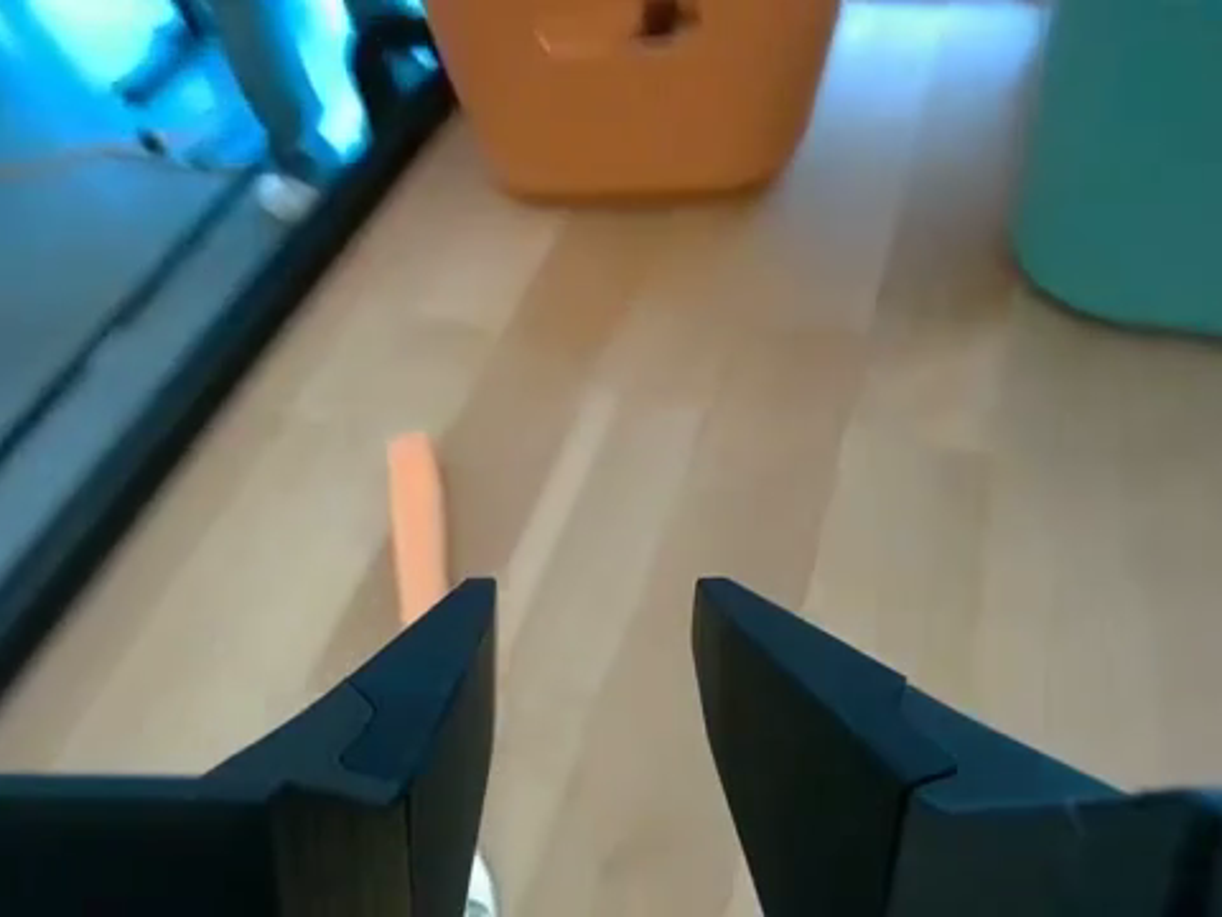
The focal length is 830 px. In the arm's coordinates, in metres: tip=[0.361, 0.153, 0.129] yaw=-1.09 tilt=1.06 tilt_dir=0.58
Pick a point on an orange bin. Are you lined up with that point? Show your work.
Orange bin: at (630, 98)
Where the gripper would land if it went straight down: (645, 886)
Error right in the picture ~ 0.025 m
Error up in the picture ~ 0.284 m
Picture right, in the arm's axes = (cos(yaw), sin(yaw)) = (cos(-1.09), sin(-1.09)) = (0.462, -0.887)
Picture up, in the arm's axes = (-sin(yaw), cos(yaw)) = (0.887, 0.462)
Move = error right * picture right + error up * picture up = 0.025 * (0.462, -0.887) + 0.284 * (0.887, 0.462) = (0.263, 0.109) m
Target = tip + move = (0.361, 0.153) + (0.263, 0.109) = (0.624, 0.262) m
Length of the move = sqrt(0.263**2 + 0.109**2) = 0.285 m
Lined up (within 0.02 m)? 0.285 >= 0.02, so no
